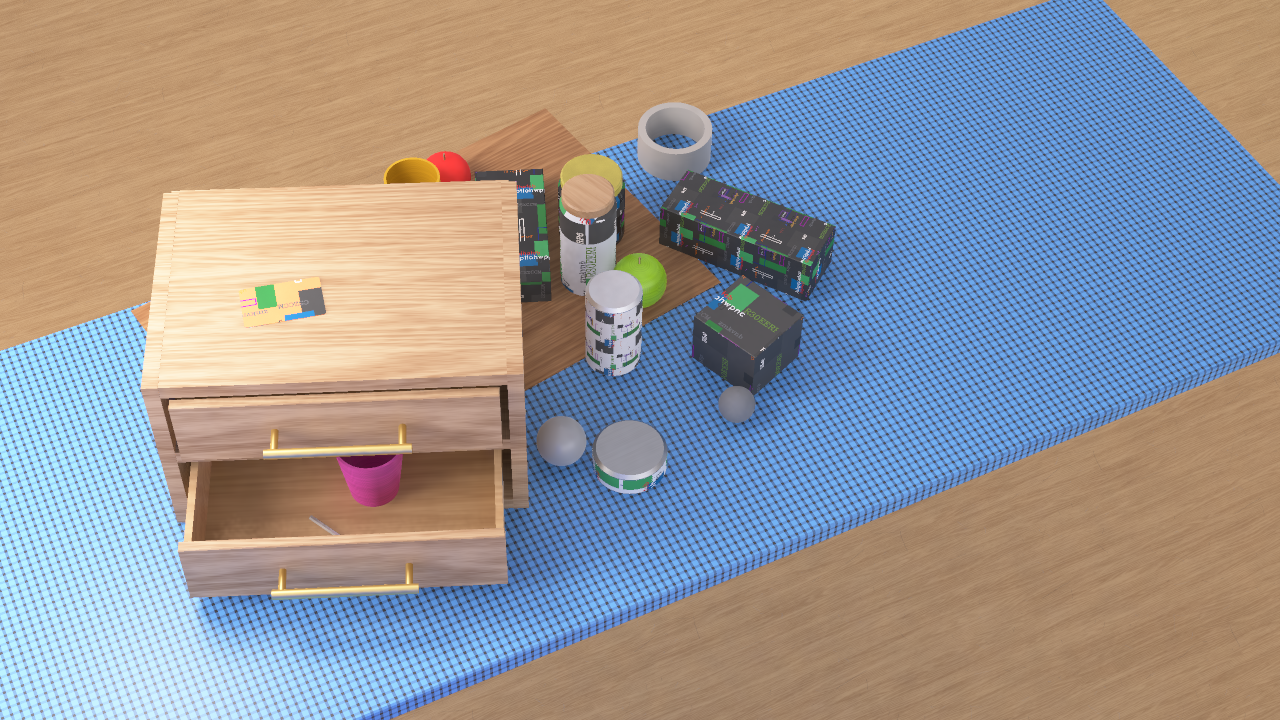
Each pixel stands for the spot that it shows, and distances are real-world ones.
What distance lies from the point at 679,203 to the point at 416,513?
527mm

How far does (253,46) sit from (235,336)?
6.909 feet

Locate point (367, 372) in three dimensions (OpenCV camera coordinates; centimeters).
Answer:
(-28.0, 1.3, 206.6)

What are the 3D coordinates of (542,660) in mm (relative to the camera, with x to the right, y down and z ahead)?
(-154, 476, 3181)

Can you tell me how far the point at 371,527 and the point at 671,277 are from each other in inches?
20.27

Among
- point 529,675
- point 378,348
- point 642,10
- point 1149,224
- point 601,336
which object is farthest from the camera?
point 642,10

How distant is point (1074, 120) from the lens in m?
2.668

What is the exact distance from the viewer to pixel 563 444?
225.1 centimetres

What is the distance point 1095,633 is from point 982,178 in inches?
38.26

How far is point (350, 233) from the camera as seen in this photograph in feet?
7.179

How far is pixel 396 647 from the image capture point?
2136 mm

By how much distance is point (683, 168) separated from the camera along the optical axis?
2567 mm

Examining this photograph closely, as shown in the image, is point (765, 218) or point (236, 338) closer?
point (236, 338)

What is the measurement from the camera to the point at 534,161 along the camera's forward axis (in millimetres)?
2598

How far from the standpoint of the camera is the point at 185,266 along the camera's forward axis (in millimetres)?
2153

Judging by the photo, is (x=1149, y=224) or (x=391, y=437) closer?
(x=391, y=437)

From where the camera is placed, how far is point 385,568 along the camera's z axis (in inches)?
83.75
